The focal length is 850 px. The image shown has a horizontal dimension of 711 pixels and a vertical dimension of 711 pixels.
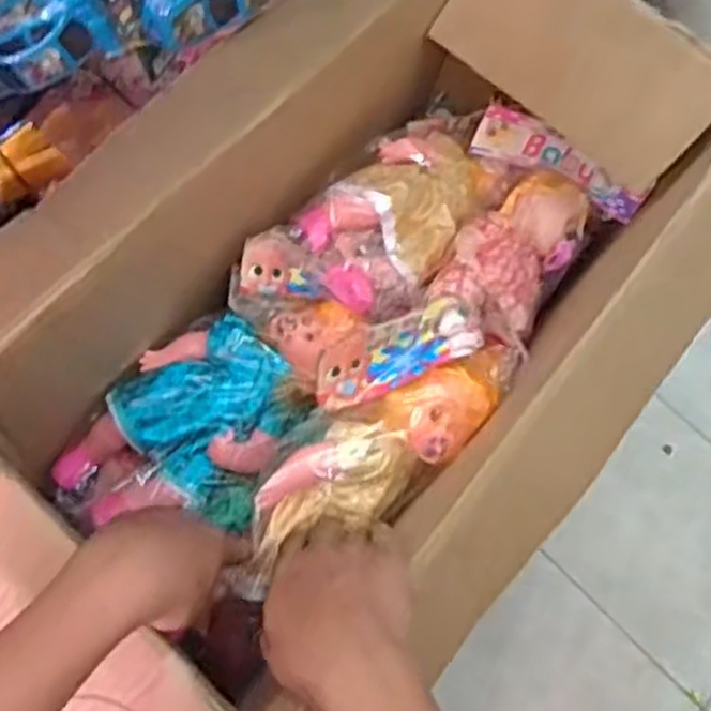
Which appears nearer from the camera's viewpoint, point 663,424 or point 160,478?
point 160,478

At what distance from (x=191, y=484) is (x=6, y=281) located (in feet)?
0.865

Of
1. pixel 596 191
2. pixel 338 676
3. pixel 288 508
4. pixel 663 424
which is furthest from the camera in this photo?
pixel 663 424

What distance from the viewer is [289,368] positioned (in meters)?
0.783

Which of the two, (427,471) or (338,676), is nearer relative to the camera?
(338,676)

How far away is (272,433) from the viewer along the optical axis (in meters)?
0.788

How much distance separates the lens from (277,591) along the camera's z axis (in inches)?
21.06

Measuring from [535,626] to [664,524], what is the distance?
0.333 metres

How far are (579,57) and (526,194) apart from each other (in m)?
0.151

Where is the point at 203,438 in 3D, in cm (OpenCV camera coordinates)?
(-13.7, 7.3, 75.8)

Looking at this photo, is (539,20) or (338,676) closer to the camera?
(338,676)

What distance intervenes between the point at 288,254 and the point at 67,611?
1.401ft

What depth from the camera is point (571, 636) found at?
59.03 inches

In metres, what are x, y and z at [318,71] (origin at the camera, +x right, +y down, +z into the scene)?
(-0.030, -0.230, 0.665)

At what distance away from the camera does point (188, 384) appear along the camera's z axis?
0.769m

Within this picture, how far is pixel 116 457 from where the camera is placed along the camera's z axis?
778mm

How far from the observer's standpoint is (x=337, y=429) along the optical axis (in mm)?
665

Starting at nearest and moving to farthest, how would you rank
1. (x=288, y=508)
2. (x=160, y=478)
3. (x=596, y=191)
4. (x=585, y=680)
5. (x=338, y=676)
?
(x=338, y=676) < (x=288, y=508) < (x=160, y=478) < (x=596, y=191) < (x=585, y=680)

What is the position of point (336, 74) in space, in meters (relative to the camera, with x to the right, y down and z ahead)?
(-0.016, -0.236, 0.692)

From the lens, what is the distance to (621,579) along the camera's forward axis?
1607 millimetres

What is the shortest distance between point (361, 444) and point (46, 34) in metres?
0.403

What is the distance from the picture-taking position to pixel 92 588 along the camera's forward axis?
0.464m

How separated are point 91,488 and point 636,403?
18.52 inches
